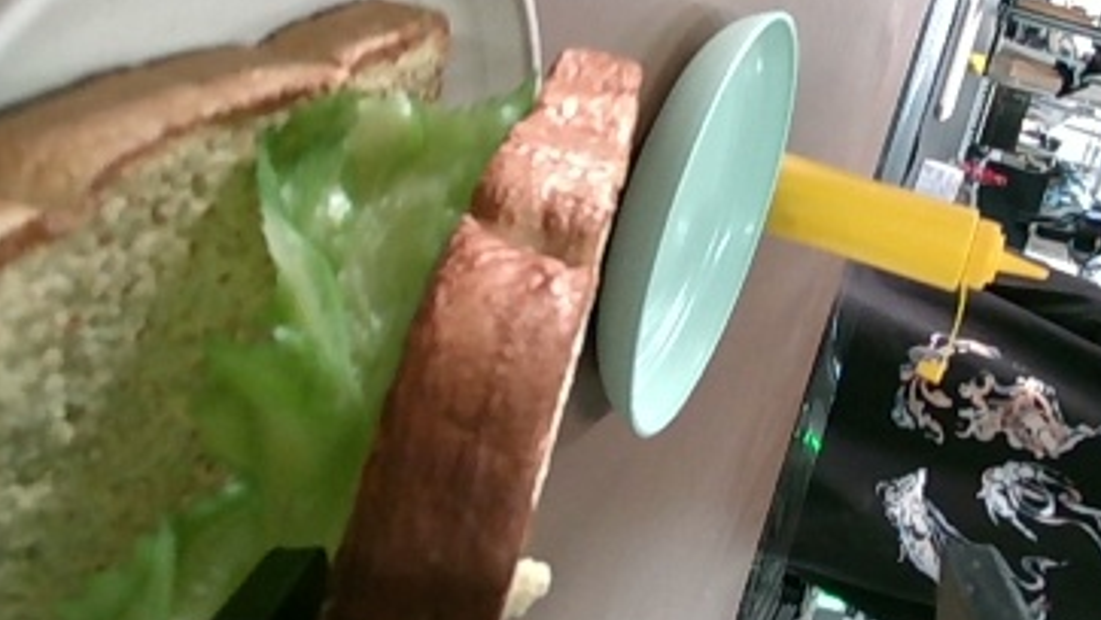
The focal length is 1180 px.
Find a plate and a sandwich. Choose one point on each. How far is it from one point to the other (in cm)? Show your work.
Plate: pixel (679, 284), depth ≈ 57.4 cm
Sandwich: pixel (111, 351), depth ≈ 16.8 cm
Gap in the image plane ≈ 8.1 cm
Depth gap = 57.4 − 16.8 = 40.6 cm
Straight-line distance = √(gap in the image plane² + depth gap²) = √(8.1² + 40.6²) = 41.4 cm
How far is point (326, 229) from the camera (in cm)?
20.1
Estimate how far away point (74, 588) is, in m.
0.177
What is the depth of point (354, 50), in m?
0.217
